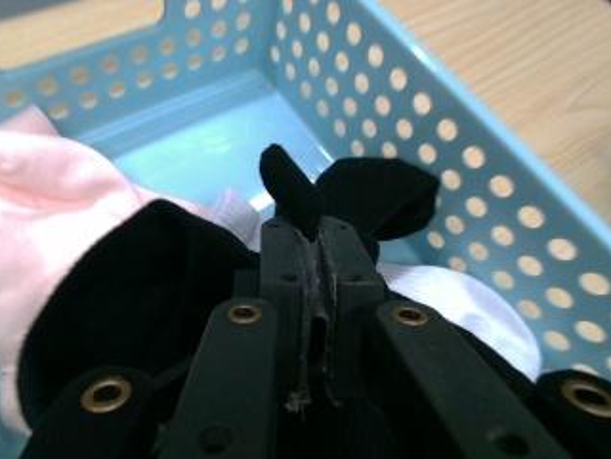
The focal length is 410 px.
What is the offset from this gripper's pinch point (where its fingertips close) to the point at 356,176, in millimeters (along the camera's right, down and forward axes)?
(22, -30, 75)

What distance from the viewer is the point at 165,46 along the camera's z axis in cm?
20.0

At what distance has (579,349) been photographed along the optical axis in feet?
0.548

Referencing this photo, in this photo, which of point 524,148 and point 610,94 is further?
point 610,94

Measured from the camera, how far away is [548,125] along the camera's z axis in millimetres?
296

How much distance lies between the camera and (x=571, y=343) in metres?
0.169

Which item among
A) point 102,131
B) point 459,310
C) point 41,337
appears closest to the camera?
point 41,337

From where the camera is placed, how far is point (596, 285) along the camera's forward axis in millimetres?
151

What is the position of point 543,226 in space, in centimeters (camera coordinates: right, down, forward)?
(8.5, -0.1, 15.7)

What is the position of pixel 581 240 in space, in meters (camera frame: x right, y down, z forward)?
(0.093, 0.004, 0.148)

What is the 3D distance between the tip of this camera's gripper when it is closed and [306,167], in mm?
123

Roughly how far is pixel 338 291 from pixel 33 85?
0.561ft

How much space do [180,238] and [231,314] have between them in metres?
0.059

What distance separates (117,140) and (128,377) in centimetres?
18.3

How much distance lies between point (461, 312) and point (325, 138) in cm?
11.3

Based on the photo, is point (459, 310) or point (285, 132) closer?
point (459, 310)

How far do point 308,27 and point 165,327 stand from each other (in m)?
0.163

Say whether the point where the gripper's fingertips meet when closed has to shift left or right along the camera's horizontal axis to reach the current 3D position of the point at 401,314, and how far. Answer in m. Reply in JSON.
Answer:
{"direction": "right", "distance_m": 0.017}

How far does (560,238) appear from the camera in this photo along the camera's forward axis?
6.05 inches

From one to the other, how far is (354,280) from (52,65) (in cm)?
16.7

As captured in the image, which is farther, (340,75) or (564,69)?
(564,69)

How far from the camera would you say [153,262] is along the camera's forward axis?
0.420 feet

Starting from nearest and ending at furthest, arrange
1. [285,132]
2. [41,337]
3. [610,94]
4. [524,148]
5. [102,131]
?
1. [41,337]
2. [524,148]
3. [102,131]
4. [285,132]
5. [610,94]

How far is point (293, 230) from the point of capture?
0.364 feet

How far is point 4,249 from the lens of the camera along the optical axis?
0.158m

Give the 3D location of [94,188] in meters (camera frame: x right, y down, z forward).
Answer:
(-0.097, -0.019, 0.181)

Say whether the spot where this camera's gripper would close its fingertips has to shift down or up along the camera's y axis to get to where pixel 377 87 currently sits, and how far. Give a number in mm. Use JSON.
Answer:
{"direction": "up", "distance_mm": 70}
